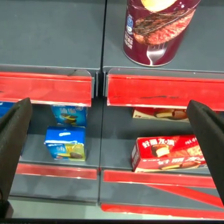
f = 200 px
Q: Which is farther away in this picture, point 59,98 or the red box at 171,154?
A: The red box at 171,154 is further.
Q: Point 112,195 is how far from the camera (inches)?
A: I'd say 32.5 in.
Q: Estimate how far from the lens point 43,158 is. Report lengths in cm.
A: Depth: 55.4 cm.
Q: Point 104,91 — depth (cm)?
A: Roughly 24.7 cm from the viewpoint.
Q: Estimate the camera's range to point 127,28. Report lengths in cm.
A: Approximately 21.4 cm.
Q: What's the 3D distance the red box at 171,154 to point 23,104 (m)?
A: Best guess: 0.436 m.
